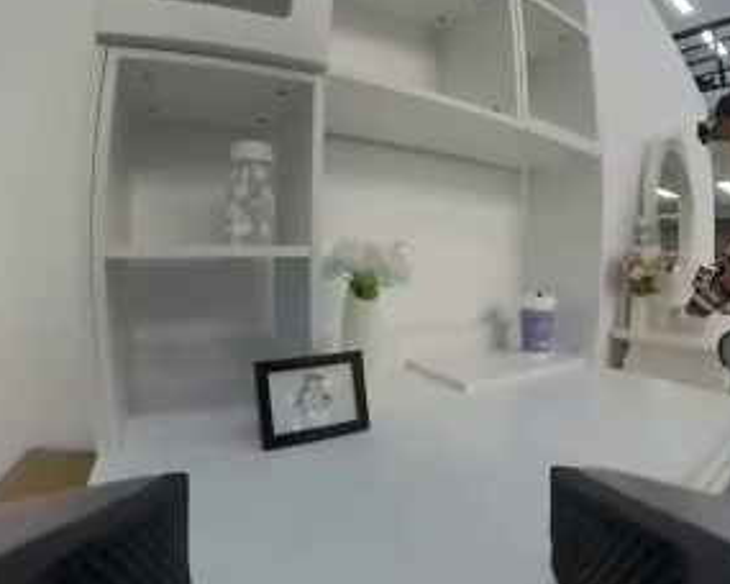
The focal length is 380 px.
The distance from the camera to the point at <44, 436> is 565 mm.
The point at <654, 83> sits 1448 mm from the camera.
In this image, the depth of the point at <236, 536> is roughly 294 mm.
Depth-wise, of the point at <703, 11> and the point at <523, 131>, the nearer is the point at <523, 131>.
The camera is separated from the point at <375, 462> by 435 mm.
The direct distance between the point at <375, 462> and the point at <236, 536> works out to 187 mm.
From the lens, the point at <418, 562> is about 267 mm away.
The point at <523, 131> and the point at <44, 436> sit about 1069 mm from each other.
